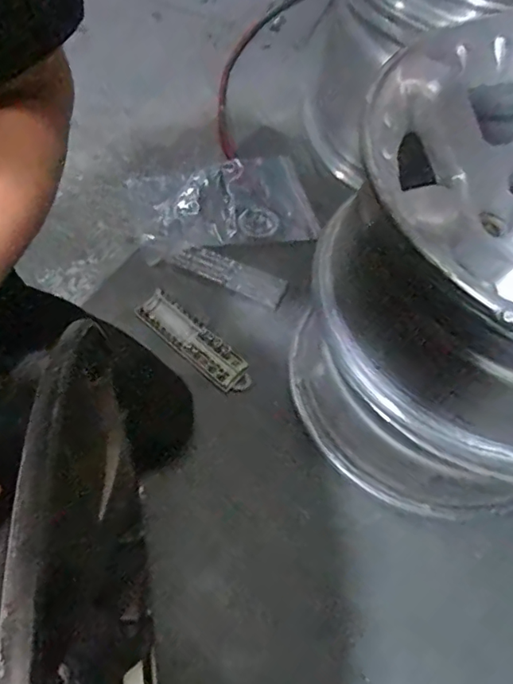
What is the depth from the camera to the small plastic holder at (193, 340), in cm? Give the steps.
Opposite edges: (146, 300), (248, 388)
Real size across the view ≈ 20.2 cm
Size in pixels = sqrt((248 - 146)^2 + (388 - 300)^2) = 135 px
Focal length ≈ 510 px
Depth = focal length * real size / size in pixels = 510 * 20.2 / 135 = 76.3 cm
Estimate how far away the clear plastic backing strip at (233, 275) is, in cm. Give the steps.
Opposite edges: (169, 254), (280, 302)
Real size across the view ≈ 19.4 cm
Size in pixels = sqrt((280 - 169)^2 + (302 - 254)^2) = 121 px
Depth = focal length * real size / size in pixels = 510 * 19.4 / 121 = 81.8 cm
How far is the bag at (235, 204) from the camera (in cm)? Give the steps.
Opposite edges: (129, 215), (307, 197)
Real size across the view ≈ 31.7 cm
Size in pixels = sqrt((307 - 129)^2 + (215 - 197)^2) = 179 px
Depth = focal length * real size / size in pixels = 510 * 31.7 / 179 = 90.3 cm
